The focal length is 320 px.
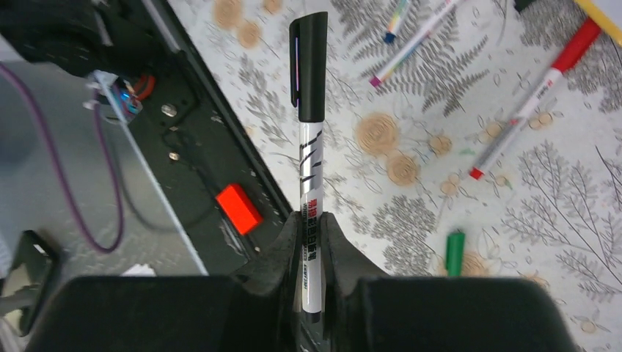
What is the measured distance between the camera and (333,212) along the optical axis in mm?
319

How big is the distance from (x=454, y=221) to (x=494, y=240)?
0.035 metres

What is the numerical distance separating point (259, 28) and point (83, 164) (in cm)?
31.9

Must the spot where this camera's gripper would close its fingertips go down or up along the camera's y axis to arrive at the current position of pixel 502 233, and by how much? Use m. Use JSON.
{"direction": "down", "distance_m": 0.028}

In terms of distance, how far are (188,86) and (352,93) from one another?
0.629 feet

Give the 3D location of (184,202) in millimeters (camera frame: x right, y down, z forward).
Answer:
(-155, 28, 379)

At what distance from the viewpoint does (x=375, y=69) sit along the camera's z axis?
29.5 cm

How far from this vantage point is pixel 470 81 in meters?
0.268

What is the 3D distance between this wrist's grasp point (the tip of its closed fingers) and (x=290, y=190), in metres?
0.186

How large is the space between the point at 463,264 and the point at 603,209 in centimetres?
11.1

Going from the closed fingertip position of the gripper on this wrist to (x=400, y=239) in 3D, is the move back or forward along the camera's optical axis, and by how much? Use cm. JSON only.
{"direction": "forward", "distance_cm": 14.8}

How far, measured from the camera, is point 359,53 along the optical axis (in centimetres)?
29.9

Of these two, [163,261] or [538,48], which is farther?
[163,261]

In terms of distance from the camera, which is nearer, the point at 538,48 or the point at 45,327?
the point at 45,327

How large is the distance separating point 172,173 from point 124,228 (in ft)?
0.384

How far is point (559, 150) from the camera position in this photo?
0.249 metres

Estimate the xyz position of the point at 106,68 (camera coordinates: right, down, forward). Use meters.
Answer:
(-0.215, -0.115, 0.325)

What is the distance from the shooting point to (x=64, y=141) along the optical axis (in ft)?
1.490

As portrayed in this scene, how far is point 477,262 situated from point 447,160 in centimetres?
9.3

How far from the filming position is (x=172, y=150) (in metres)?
0.381

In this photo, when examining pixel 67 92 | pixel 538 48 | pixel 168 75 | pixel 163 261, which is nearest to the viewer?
pixel 538 48

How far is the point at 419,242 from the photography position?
0.292m

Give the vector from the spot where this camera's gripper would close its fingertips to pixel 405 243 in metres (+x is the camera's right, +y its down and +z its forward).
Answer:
(0.087, 0.042, 0.147)

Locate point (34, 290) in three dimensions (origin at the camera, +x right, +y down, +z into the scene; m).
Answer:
(-0.427, 0.170, 0.479)

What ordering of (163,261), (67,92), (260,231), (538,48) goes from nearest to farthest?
(538,48)
(260,231)
(163,261)
(67,92)

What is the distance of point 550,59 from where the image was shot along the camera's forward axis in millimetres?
247

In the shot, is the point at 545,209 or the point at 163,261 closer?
the point at 545,209
